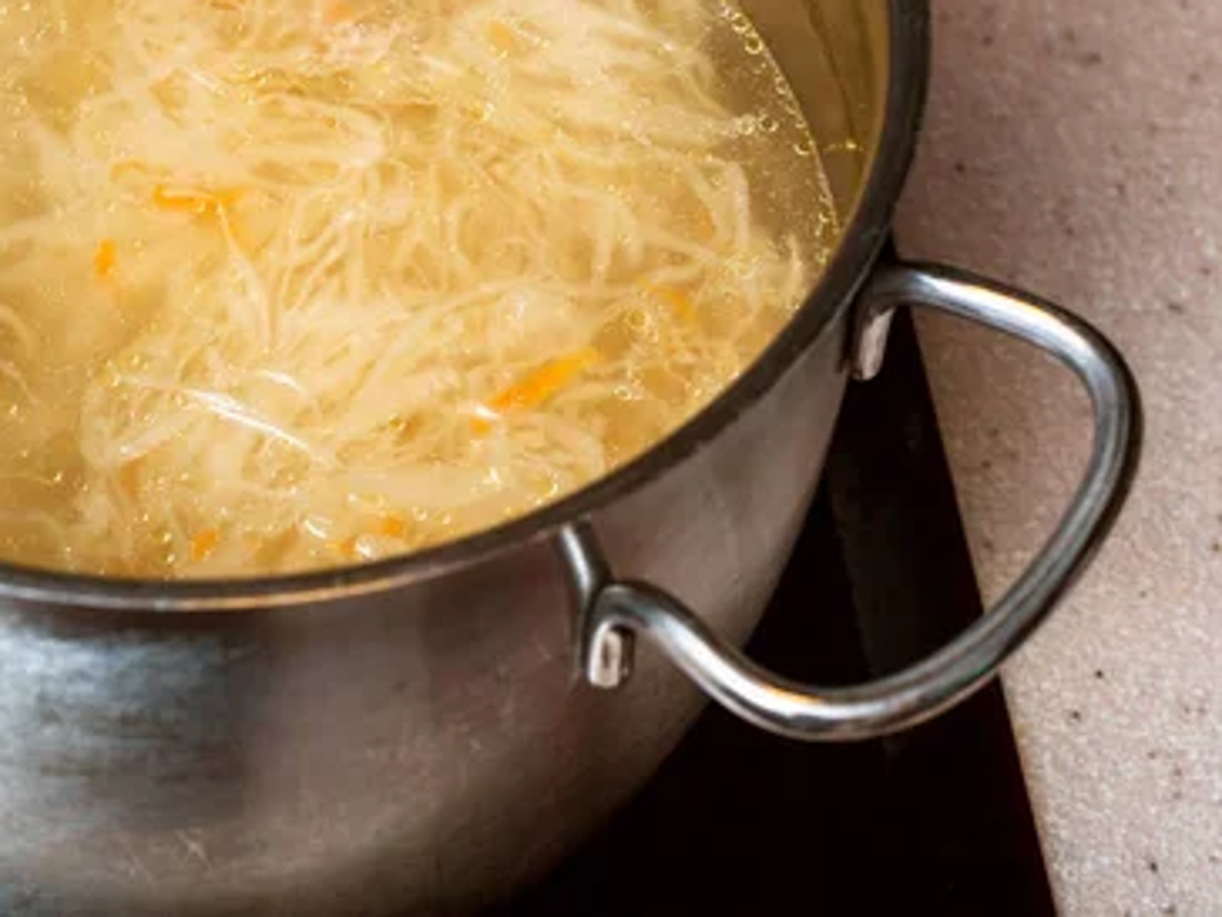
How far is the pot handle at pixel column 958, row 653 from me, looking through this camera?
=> Its depth is about 57.3 centimeters.
